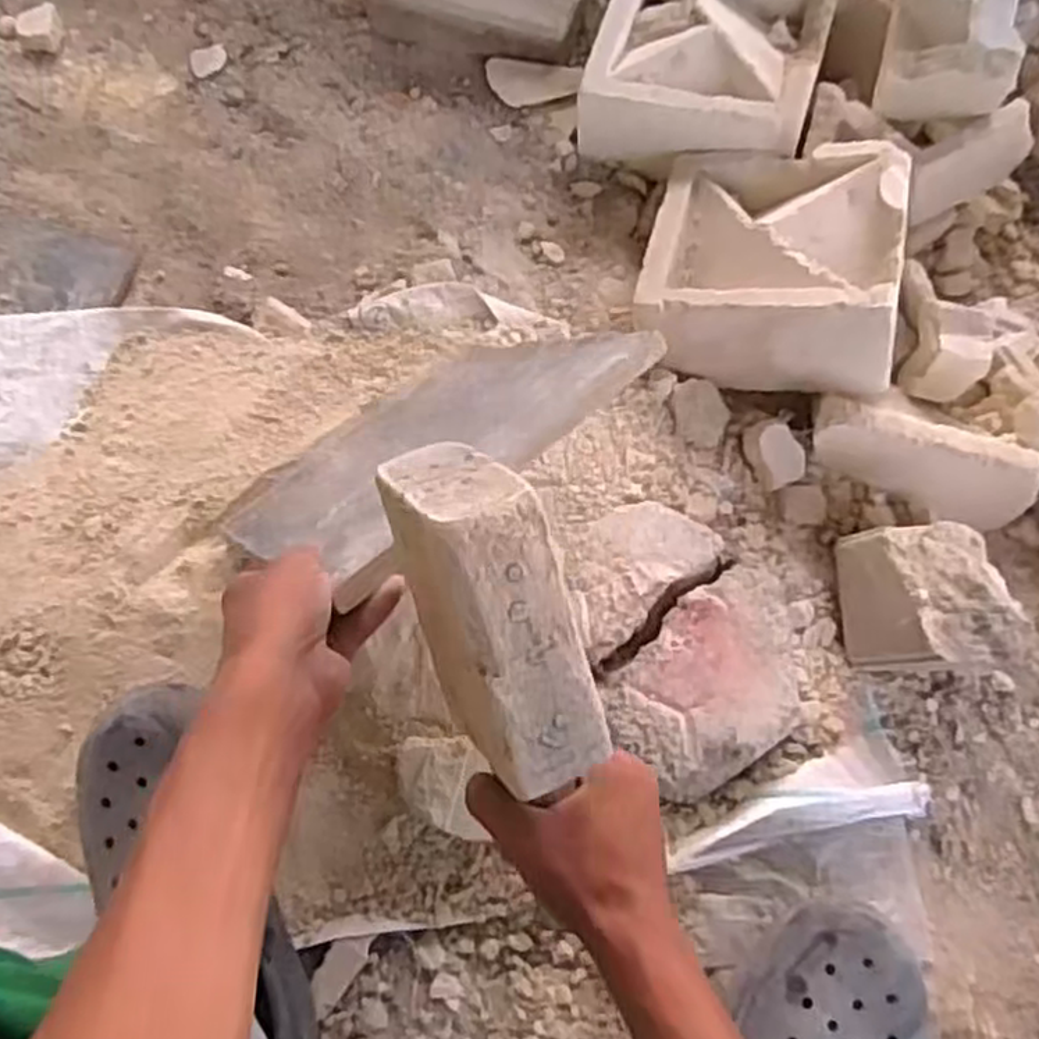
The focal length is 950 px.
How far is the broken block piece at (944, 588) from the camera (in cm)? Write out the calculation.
Endpoints: (839, 619), (1029, 620)
Physical span ≈ 14.3 cm
Span in pixels = √((1029 − 839)² + (620 − 619)²) = 190 px
Distance from the camera = focal length × physical span / span in pixels = 950 × 14.3 / 190 = 71.5 cm
